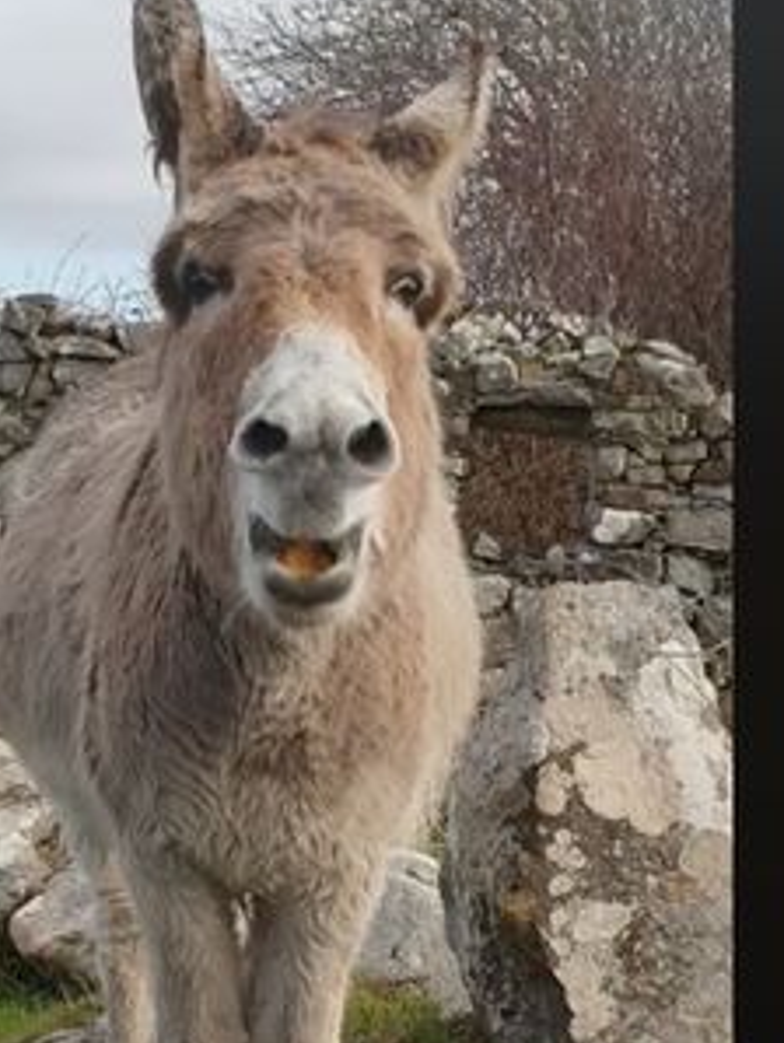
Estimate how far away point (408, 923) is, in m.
3.70
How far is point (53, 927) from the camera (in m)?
3.77
